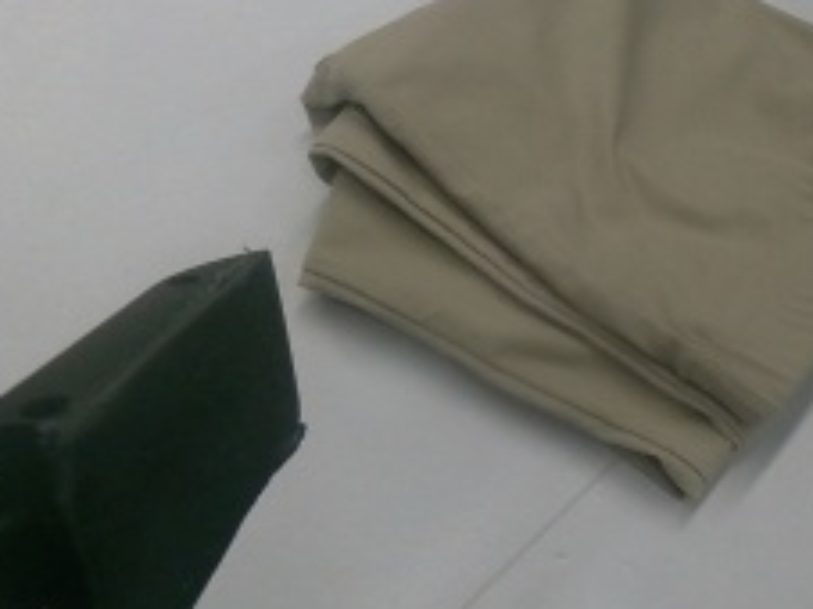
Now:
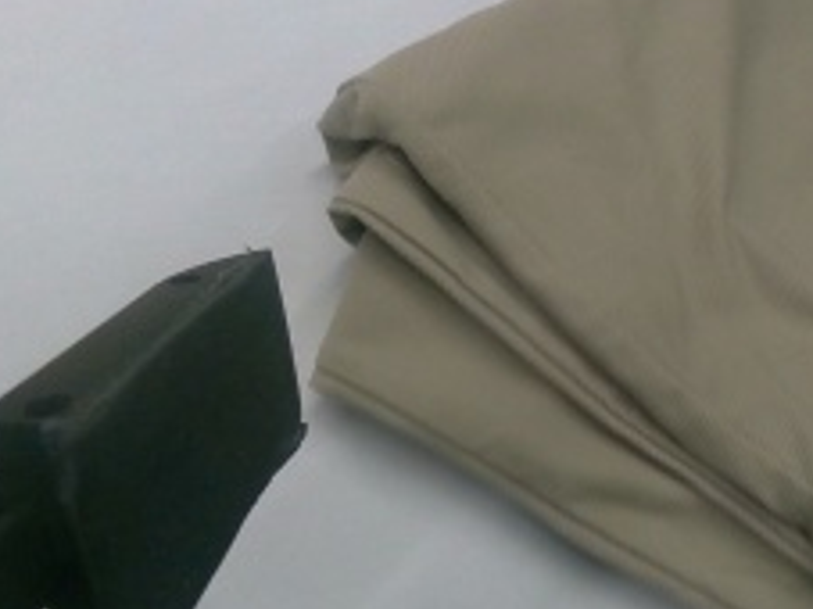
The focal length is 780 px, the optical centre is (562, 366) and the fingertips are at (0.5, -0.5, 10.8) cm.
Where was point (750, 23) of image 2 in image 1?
[642, 6]
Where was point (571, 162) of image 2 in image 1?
[494, 112]
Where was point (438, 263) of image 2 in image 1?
[393, 187]
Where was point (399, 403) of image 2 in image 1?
[365, 289]
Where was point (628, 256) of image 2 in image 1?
[537, 177]
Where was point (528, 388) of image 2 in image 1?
[461, 273]
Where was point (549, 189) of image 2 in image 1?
[476, 131]
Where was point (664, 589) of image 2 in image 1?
[568, 418]
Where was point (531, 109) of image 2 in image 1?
[463, 73]
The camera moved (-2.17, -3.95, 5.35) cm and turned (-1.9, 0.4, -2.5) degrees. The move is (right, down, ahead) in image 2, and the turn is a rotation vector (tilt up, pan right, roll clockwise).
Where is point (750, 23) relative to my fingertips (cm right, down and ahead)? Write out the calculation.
Same point in image 1: (642, 6)
Lens distortion: small
Without the rotation = (642, 6) rotated by (1.9, -0.4, 2.5) degrees = (654, -22)
Disparity in x = 654 − 750 = -96 px
Pixels from centre = 654 − 562 = 92 px
Depth = (focal length × move right − pixels from centre × move ahead) ÷ disparity = (780 × (-2.17) − 92 × 5.35) ÷ (-96) = (-1692.6 − 492.2) ÷ (-96) = -2184.8 ÷ (-96) = 22.8 cm
Right of the camera = (x − centre x) × depth ÷ focal length = (750 − 562) × 22.8 ÷ 780 = 5.5 cm
Down from the camera = (y − centre y) × depth ÷ focal length = (23 − 366) × 22.8 ÷ 780 = -10.0 cm
Offset = (right, down, depth) − fingertips = (5.5, -10.0, 22.8) − (0.5, -0.5, 10.8) = (5.0, -9.5, 12.0) cm
If I closed now, would that point be between the fingertips? no
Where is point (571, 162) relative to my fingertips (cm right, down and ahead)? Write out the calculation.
Same point in image 1: (494, 112)
Lens distortion: small
Without the rotation = (494, 112) rotated by (1.9, -0.4, 2.5) degrees = (500, 80)
Disparity in y = 80 − 162 = -82 px
Pixels from centre = 80 − 366 = -286 px
Depth = (focal length × move down − pixels from centre × move ahead) ÷ disparity = (780 × (-3.95) − (-286) × 5.35) ÷ (-82) = (-3081 − (-1530.1)) ÷ (-82) = -1550.9 ÷ (-82) = 18.9 cm
Right of the camera = (x − centre x) × depth ÷ focal length = (571 − 562) × 18.9 ÷ 780 = 0.2 cm
Down from the camera = (y − centre y) × depth ÷ focal length = (162 − 366) × 18.9 ÷ 780 = -4.9 cm
Offset = (right, down, depth) − fingertips = (0.2, -4.9, 18.9) − (0.5, -0.5, 10.8) = (-0.3, -4.4, 8.1) cm
If I closed now, would that point be between the fingertips? no
